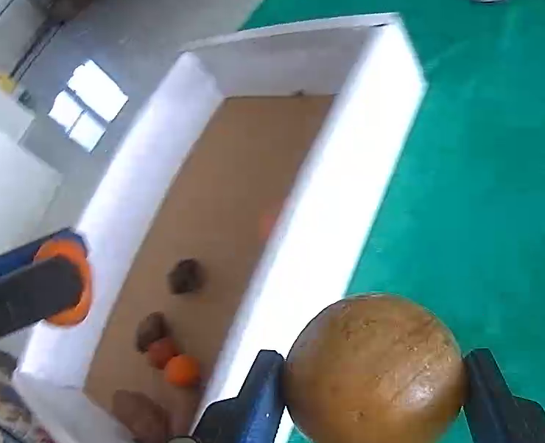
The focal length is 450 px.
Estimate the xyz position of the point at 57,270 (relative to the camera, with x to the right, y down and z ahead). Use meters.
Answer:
(-0.074, 0.015, 0.143)

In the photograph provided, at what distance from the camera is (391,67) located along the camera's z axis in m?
0.388

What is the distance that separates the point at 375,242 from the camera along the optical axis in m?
0.393

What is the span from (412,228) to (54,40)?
542.1 centimetres

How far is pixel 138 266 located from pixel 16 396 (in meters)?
0.677

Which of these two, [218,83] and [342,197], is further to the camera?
[218,83]

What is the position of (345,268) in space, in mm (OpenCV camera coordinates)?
(62, 40, 378)

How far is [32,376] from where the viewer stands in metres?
0.461

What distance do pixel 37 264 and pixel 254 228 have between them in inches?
13.57

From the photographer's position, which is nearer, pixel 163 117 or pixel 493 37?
pixel 493 37

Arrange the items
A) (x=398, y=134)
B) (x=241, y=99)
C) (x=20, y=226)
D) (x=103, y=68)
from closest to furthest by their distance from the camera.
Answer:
(x=398, y=134) < (x=241, y=99) < (x=20, y=226) < (x=103, y=68)

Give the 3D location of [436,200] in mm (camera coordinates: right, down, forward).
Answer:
(143, -20, 381)

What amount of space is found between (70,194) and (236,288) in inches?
78.36

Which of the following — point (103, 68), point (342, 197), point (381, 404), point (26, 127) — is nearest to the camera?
point (381, 404)

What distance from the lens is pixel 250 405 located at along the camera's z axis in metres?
0.095

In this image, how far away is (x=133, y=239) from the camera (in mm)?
560

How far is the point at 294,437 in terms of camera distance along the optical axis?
34.7 cm

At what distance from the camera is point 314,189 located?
0.330 m

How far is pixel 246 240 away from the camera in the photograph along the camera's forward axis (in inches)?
18.81

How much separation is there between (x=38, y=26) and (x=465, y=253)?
573.4 cm

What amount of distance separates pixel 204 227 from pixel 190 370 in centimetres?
17.4

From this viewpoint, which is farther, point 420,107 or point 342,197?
point 420,107

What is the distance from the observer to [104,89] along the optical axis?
2.621 metres
